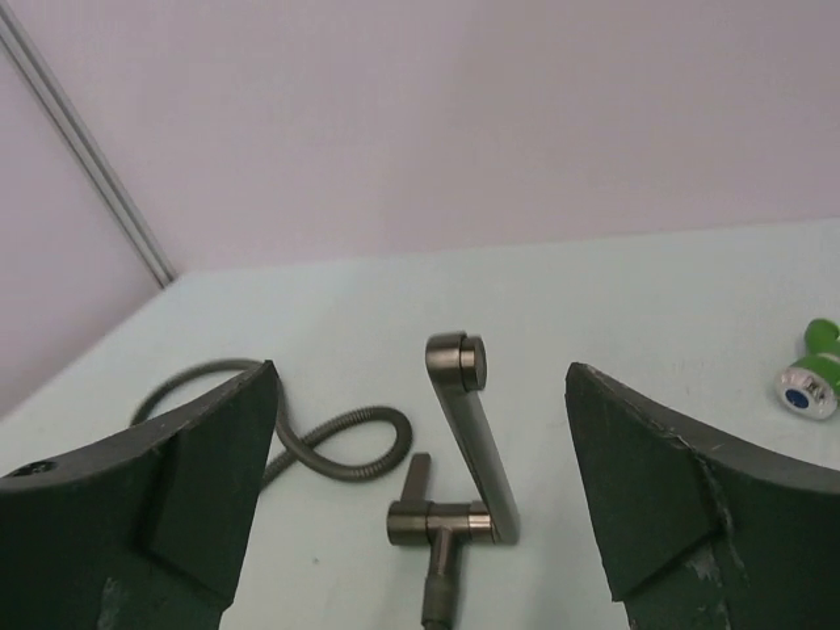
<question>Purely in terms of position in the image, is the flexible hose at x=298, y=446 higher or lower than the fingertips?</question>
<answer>Lower.</answer>
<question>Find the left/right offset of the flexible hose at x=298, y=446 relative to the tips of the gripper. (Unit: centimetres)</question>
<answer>Left by 10.8 centimetres.</answer>
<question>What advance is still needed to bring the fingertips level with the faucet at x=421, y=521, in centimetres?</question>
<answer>2.9 centimetres.</answer>
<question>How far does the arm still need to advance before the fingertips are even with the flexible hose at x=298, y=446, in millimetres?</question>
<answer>111 millimetres.</answer>
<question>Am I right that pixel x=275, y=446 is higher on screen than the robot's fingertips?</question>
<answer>No.</answer>
